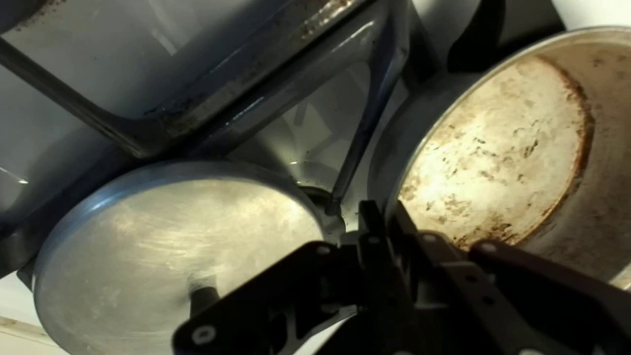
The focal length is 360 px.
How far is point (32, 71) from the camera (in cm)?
12.6
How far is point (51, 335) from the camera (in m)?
0.18
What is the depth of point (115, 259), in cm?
17.4
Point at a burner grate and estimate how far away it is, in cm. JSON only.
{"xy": [227, 88], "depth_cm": 16.6}
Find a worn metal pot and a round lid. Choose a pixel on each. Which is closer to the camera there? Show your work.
Worn metal pot: at (512, 148), depth ≈ 21.8 cm
Round lid: at (172, 241), depth ≈ 17.9 cm
Depths: 17.9 < 21.8
Closer to the camera: round lid
